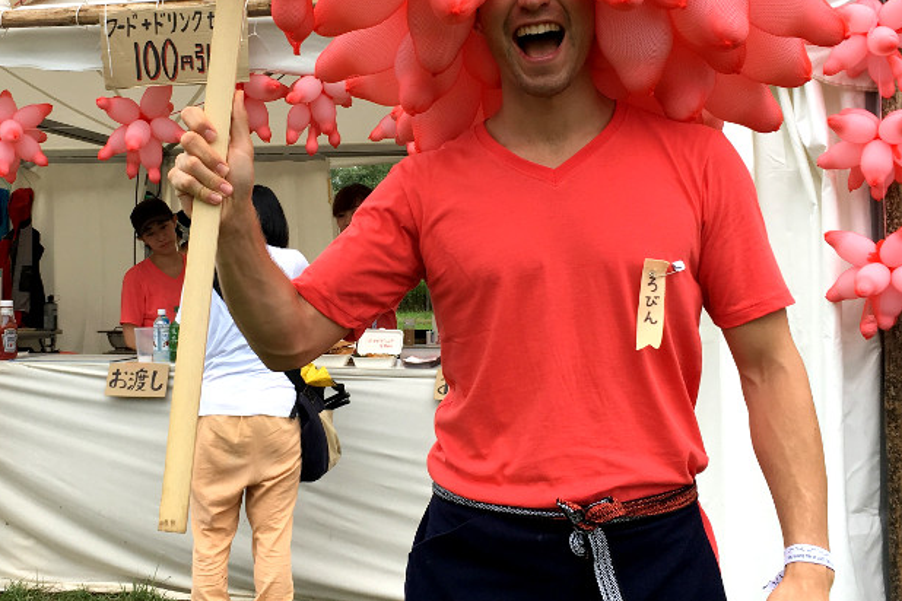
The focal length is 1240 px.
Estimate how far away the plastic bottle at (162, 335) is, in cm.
565.6
